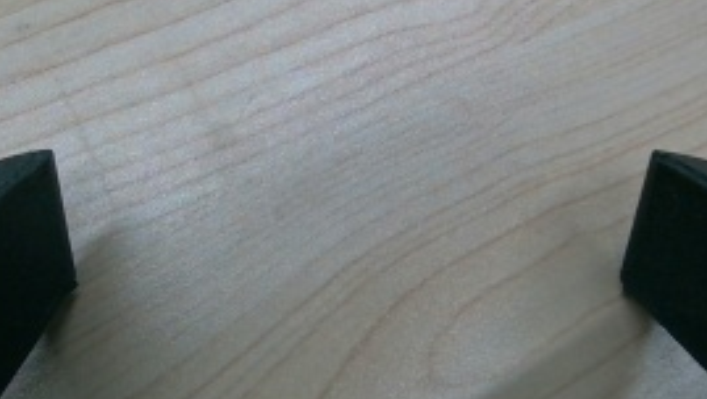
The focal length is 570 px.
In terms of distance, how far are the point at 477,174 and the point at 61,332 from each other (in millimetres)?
84

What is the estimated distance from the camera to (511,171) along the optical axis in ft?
0.390

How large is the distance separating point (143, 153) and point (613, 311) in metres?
0.096

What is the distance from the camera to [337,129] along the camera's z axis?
11.7cm

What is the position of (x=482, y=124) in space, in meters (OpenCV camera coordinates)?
(0.027, -0.016, 0.122)

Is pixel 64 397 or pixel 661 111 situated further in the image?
pixel 661 111

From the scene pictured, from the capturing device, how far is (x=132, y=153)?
0.359 feet

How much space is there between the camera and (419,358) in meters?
0.105

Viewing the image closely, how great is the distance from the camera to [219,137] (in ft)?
0.370

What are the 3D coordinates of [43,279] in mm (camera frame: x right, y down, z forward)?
(-43, 11, 76)

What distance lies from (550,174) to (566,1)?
0.143ft

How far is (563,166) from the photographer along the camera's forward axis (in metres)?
0.121

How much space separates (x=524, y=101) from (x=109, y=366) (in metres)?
0.098

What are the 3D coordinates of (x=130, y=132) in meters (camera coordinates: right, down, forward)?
(-0.044, -0.013, 0.111)

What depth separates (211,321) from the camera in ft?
0.336

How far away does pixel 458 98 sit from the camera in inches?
4.83

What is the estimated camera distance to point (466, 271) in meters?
0.111

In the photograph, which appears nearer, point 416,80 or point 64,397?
point 64,397

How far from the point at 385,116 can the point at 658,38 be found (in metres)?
0.067

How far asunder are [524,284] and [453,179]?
0.024m
